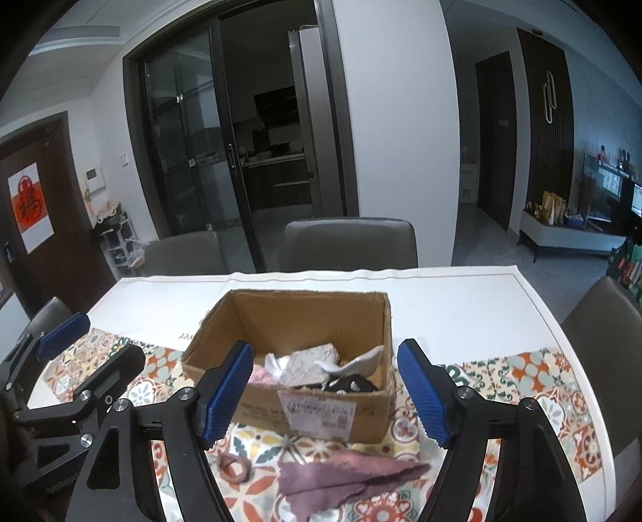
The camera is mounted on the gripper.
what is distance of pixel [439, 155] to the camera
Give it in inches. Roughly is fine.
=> 43 in
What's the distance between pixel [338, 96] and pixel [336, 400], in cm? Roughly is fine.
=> 131 cm
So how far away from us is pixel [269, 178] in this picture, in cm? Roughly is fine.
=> 318 cm
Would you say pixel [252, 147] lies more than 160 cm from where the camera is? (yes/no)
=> Yes
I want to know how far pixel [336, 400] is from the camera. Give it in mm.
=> 198 mm
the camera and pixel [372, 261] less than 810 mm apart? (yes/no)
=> Yes
